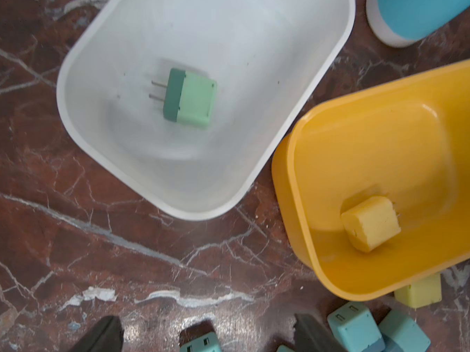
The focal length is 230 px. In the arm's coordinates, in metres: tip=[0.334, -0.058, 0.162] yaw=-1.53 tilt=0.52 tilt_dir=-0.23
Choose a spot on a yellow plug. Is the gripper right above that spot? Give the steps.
Yellow plug: pixel (371, 223)
Where the gripper would land: (185, 250)
Offset right in the image ≈ 0.189 m
Offset up in the image ≈ 0.026 m
Image right, in the arm's axes = (cos(yaw), sin(yaw)) = (cos(-1.53), sin(-1.53)) = (0.041, -0.999)
Image up, in the arm's axes = (-sin(yaw), cos(yaw)) = (0.999, 0.041)
Move = offset right * image right + offset up * image up = 0.189 * (0.041, -0.999) + 0.026 * (0.999, 0.041) = (0.034, -0.188) m
Target = tip + move = (0.334, -0.058) + (0.034, -0.188) = (0.368, -0.246) m
Distance to move = sqrt(0.034^2 + (-0.188)^2) = 0.191 m
Lined up (within 0.02 m)? 0.191 >= 0.02, so no
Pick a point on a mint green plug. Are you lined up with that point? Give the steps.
Mint green plug: pixel (192, 99)
Where the gripper would land: (185, 250)
Offset right in the image ≈ 0.005 m
Offset up in the image ≈ 0.137 m
Image right, in the arm's axes = (cos(yaw), sin(yaw)) = (cos(-1.53), sin(-1.53)) = (0.041, -0.999)
Image up, in the arm's axes = (-sin(yaw), cos(yaw)) = (0.999, 0.041)
Move = offset right * image right + offset up * image up = 0.005 * (0.041, -0.999) + 0.137 * (0.999, 0.041) = (0.137, 0.001) m
Target = tip + move = (0.334, -0.058) + (0.137, 0.001) = (0.471, -0.057) m
Distance to move = sqrt(0.137^2 + 0.001^2) = 0.137 m
Lined up (within 0.02 m)? 0.137 >= 0.02, so no
